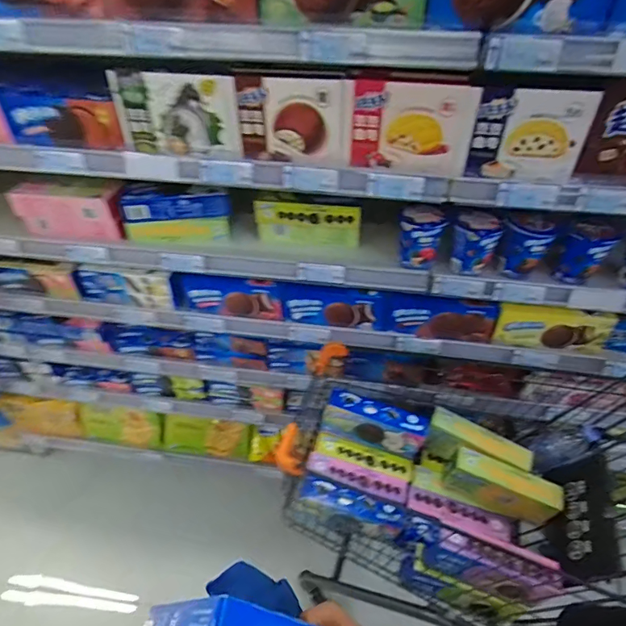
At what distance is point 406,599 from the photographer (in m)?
0.969

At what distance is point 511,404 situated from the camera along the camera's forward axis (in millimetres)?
1104

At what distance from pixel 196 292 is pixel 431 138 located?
1.958 ft

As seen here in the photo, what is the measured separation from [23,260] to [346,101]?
2.721 feet

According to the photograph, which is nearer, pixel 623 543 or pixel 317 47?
pixel 317 47

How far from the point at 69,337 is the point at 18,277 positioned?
0.202 m

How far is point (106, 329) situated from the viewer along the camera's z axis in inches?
46.27

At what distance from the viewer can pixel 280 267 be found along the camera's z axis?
36.53 inches

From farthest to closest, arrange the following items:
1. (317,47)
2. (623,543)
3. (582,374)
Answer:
(582,374) > (623,543) > (317,47)

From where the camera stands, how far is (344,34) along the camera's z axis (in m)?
0.636

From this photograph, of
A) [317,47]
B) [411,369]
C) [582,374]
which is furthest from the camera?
[411,369]

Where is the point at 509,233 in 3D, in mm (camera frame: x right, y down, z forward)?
(357, -144, 824)

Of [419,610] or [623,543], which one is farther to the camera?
[419,610]

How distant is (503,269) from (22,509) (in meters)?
2.491

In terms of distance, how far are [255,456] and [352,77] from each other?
110.4 centimetres

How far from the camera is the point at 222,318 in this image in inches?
42.26

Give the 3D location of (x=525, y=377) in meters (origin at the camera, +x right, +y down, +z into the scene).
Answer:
(0.479, 0.146, 1.022)

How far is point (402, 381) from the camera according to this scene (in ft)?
3.705

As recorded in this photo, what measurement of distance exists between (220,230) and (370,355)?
0.450 m

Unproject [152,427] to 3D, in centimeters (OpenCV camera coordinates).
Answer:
(-49.9, 35.8, 141.4)

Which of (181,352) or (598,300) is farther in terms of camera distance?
(181,352)

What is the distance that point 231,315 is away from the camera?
105.9 centimetres

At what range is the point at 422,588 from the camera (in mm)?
898
